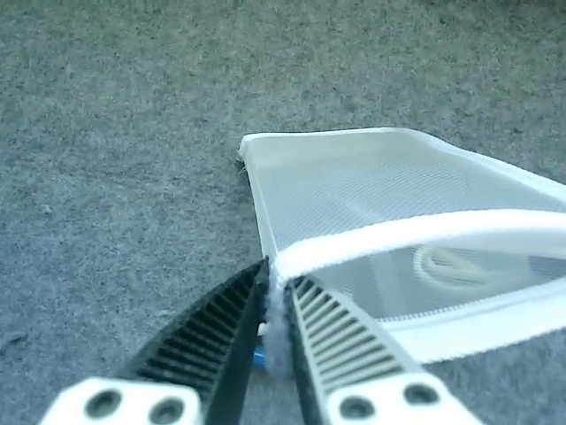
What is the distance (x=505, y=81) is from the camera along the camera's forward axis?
316mm

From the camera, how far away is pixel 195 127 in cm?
31.1

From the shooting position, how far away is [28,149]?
0.309 metres

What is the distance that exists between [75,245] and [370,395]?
28.3 cm

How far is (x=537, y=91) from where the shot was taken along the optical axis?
0.315 metres

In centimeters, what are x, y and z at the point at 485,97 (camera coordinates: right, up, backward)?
(15.7, 9.0, -31.4)

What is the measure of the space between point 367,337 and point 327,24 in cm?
29.3

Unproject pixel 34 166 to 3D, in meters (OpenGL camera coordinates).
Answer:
(-0.191, 0.035, -0.307)

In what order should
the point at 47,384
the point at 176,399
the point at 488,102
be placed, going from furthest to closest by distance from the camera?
the point at 488,102 > the point at 47,384 > the point at 176,399

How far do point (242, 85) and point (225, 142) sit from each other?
4.9cm

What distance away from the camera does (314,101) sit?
12.34 inches

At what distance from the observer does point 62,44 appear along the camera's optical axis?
1.054ft

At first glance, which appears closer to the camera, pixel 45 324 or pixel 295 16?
pixel 45 324

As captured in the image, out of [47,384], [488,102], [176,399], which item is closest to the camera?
[176,399]

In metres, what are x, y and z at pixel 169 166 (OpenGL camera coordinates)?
(-0.088, 0.036, -0.306)

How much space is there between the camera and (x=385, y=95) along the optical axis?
1.031ft

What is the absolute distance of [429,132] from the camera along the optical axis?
12.20 inches

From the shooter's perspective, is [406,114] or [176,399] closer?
[176,399]

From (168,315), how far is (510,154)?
0.284 metres

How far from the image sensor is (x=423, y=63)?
31.8 centimetres

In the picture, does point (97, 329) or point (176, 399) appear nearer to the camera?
point (176, 399)

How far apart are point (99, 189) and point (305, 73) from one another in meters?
0.183
